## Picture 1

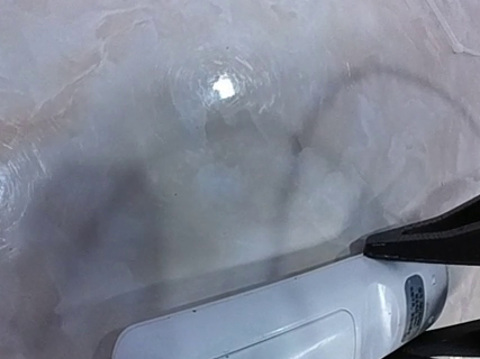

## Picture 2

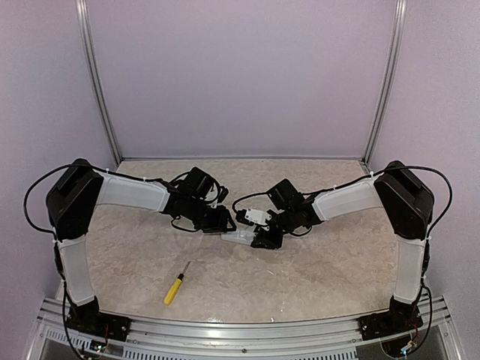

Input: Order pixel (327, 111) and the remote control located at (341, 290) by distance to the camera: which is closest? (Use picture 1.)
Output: That would be the remote control located at (341, 290).
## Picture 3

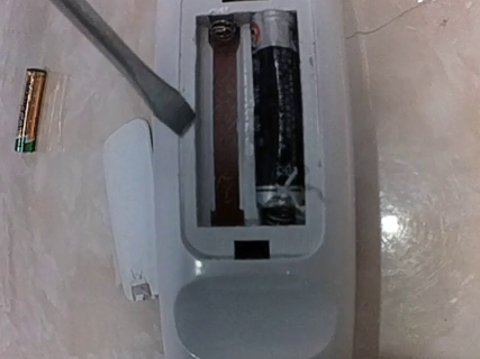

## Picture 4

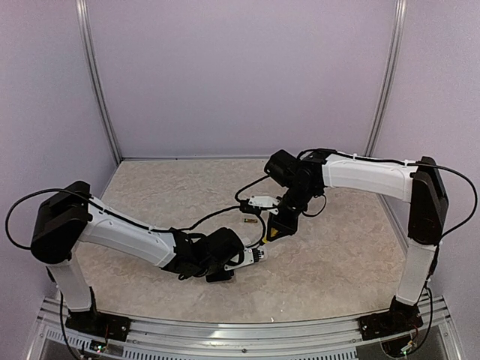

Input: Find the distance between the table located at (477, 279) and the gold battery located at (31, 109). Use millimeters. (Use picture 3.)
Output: About 198mm.
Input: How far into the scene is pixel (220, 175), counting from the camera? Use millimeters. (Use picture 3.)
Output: Maybe 81mm.
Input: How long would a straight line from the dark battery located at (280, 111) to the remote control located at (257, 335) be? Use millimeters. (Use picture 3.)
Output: approx 45mm
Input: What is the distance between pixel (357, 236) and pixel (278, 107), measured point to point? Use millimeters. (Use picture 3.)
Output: About 37mm apart.
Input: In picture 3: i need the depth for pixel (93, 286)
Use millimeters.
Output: That's 157mm.
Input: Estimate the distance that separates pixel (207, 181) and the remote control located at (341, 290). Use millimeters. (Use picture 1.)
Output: About 57mm apart.
